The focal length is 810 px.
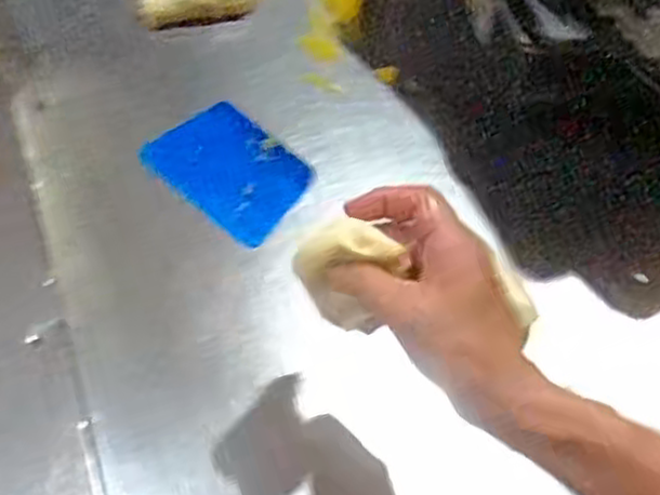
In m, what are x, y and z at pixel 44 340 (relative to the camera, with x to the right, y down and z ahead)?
(-0.205, 0.067, 0.574)

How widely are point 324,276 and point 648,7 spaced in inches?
11.94

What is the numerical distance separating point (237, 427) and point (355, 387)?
86 millimetres

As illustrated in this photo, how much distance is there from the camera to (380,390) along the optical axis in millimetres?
564

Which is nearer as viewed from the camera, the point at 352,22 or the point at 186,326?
the point at 186,326

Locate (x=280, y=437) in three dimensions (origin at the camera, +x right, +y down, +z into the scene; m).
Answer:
(-0.033, 0.128, 0.543)

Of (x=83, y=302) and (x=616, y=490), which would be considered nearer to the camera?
(x=616, y=490)

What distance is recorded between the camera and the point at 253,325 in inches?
23.05

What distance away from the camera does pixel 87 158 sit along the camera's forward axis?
658 mm

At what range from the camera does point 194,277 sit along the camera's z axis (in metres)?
0.607

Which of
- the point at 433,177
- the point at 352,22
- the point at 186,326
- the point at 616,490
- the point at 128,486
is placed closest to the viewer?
the point at 616,490

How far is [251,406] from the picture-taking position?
1.815 feet

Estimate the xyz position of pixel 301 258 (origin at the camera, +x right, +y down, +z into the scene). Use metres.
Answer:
(-0.015, 0.006, 0.432)

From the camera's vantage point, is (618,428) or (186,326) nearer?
(618,428)

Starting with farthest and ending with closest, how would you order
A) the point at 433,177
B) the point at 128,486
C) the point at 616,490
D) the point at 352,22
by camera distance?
the point at 352,22 → the point at 433,177 → the point at 128,486 → the point at 616,490

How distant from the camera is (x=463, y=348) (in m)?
0.386

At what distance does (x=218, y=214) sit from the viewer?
632mm

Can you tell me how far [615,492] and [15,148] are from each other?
52.3cm

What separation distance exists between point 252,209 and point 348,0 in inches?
9.54

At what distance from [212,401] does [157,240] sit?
14.1 cm

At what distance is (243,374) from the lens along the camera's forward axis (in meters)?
0.568

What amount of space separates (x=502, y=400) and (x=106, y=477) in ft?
0.930

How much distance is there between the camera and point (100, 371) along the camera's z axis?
563 mm
